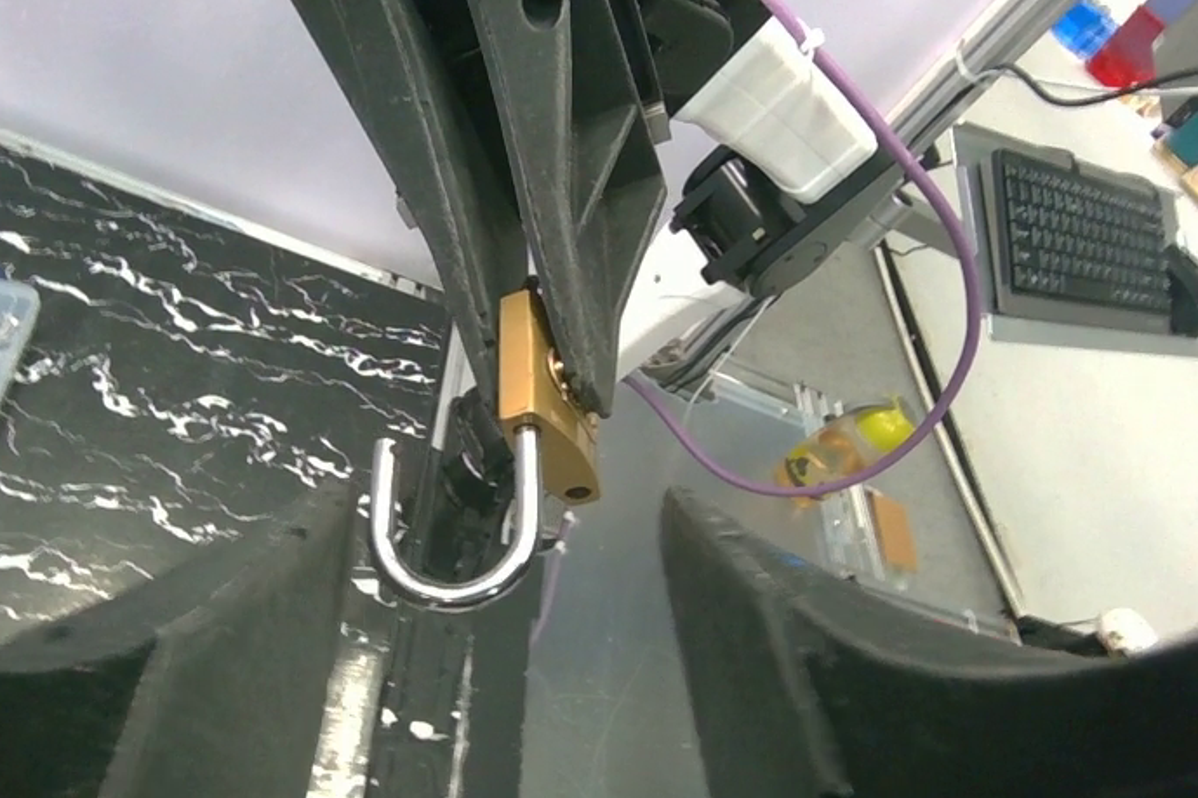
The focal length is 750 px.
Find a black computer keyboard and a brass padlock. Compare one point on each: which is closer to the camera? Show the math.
Black computer keyboard: at (1080, 235), depth ≈ 70.1 cm
Brass padlock: at (538, 404), depth ≈ 13.8 cm
Comparison: 13.8 < 70.1
Answer: brass padlock
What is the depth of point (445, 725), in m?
0.593
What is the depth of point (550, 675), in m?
0.654
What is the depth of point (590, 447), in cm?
15.5
